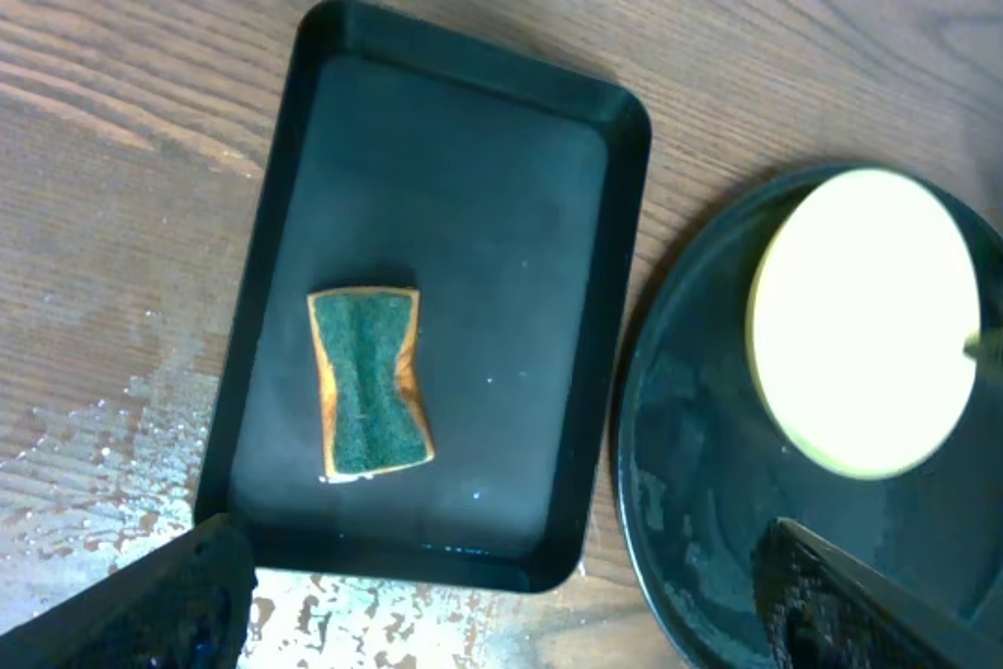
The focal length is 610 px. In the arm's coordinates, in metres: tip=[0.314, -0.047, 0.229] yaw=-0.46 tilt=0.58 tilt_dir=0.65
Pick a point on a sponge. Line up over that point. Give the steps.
Sponge: at (377, 443)
Going straight down, the gripper lands at: (381, 428)
Offset right in the image ~ -0.001 m
Offset up in the image ~ -0.007 m
Image right, in the arm's axes = (cos(yaw), sin(yaw)) = (cos(-0.46), sin(-0.46)) = (0.896, -0.444)
Image up, in the arm's axes = (-sin(yaw), cos(yaw)) = (0.444, 0.896)
Move = offset right * image right + offset up * image up = -0.001 * (0.896, -0.444) + (-0.007) * (0.444, 0.896) = (-0.004, -0.006) m
Goal = tip + move = (0.314, -0.047) + (-0.004, -0.006) = (0.310, -0.053) m
Distance to move = sqrt((-0.004)**2 + (-0.006)**2) = 0.007 m
Lined up before moving (within 0.02 m)? 0.007 < 0.02, so yes
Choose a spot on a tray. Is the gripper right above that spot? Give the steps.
Tray: at (459, 158)
Going straight down, the gripper lands at: (381, 428)
Offset right in the image ~ 0.042 m
Offset up in the image ~ 0.147 m
Image right, in the arm's axes = (cos(yaw), sin(yaw)) = (cos(-0.46), sin(-0.46)) = (0.896, -0.444)
Image up, in the arm's axes = (-sin(yaw), cos(yaw)) = (0.444, 0.896)
Move = offset right * image right + offset up * image up = 0.042 * (0.896, -0.444) + 0.147 * (0.444, 0.896) = (0.103, 0.113) m
Goal = tip + move = (0.314, -0.047) + (0.103, 0.113) = (0.417, 0.066) m
Distance to move = sqrt(0.103**2 + 0.113**2) = 0.153 m
Lined up (within 0.02 m)? 0.153 >= 0.02, so no
